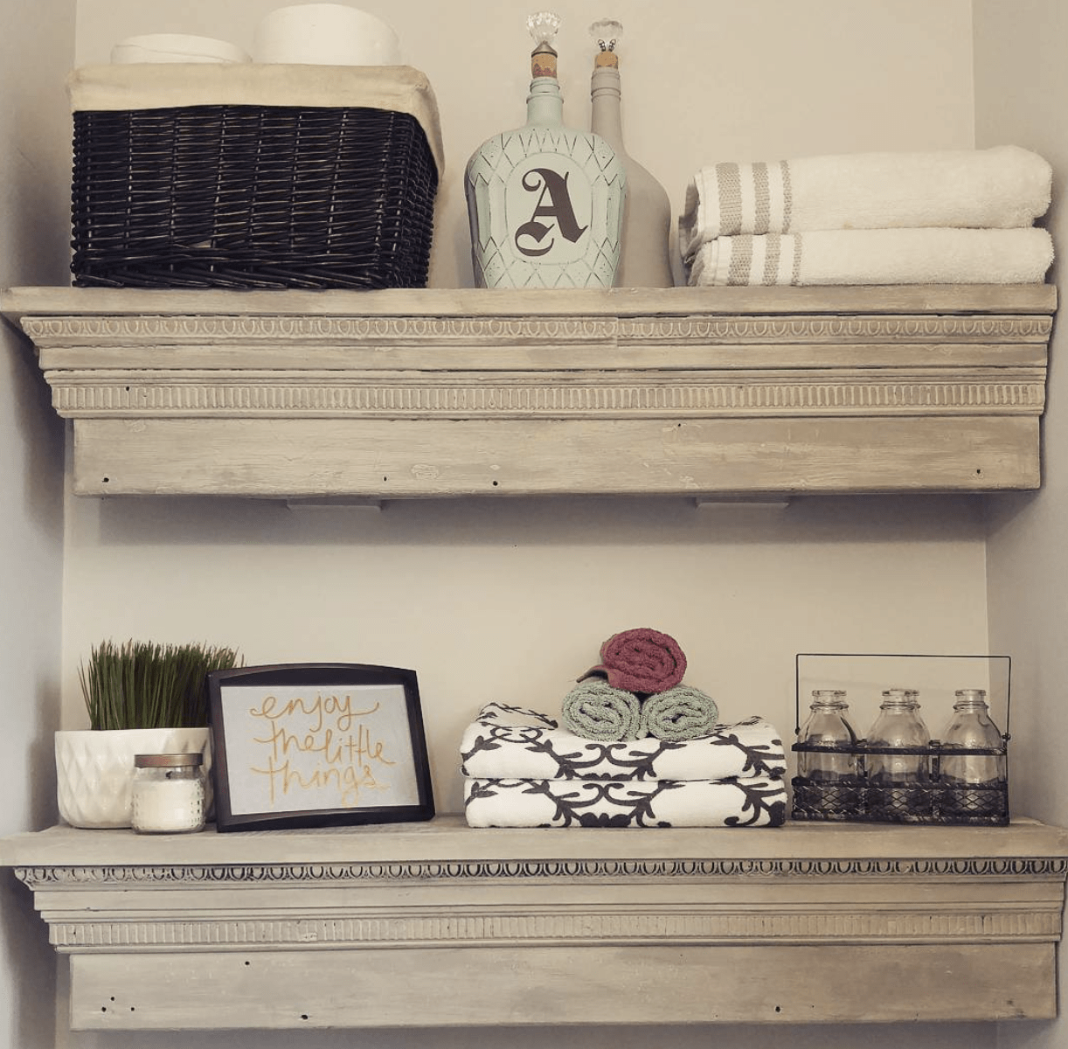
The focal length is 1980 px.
- 0.07 m: is the decorative glass bottle with monogram near column 546, row 191 wider than that? Answer yes or no.
- Yes.
- Please, the length of the folded white towel near column 867, row 193? Give it in m.
- Taking its longest dimension, the folded white towel near column 867, row 193 measures about 0.3 m.
- How long is the dark wicker basket near column 253, row 197, as best you can tell? Give it in m.
- Lengthwise, the dark wicker basket near column 253, row 197 comes in at around 0.3 m.
- What's the camera depth reading for the folded white towel near column 867, row 193? Give it in m.
- The camera depth at the folded white towel near column 867, row 193 is 1.8 m.
- What length does the black and white patterned towel near column 614, row 760 have? Give it in m.
- Tip to tip, the black and white patterned towel near column 614, row 760 measures about 0.3 m.
- From this vantage point, how far off is the white geometric planter near column 114, row 769? Give it in m.
- Relative to the camera, the white geometric planter near column 114, row 769 sits at a depth of 1.8 m.
